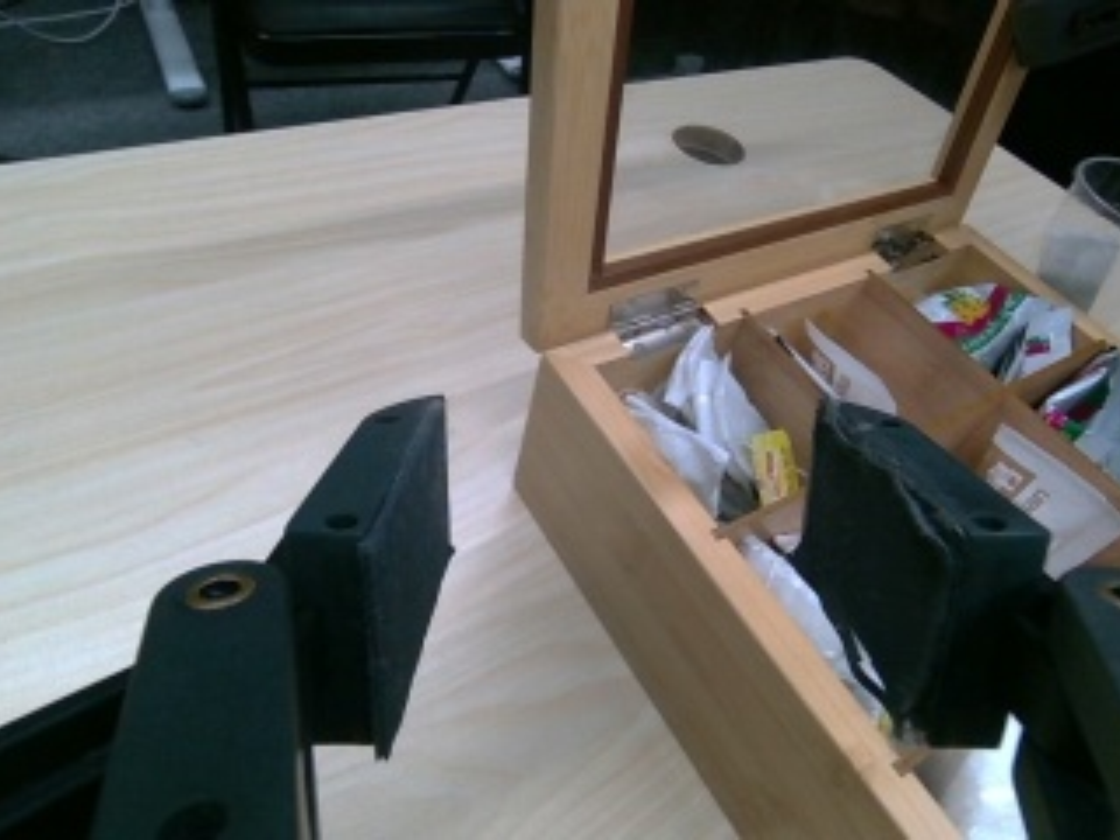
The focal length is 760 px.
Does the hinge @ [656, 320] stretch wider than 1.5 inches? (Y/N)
N.
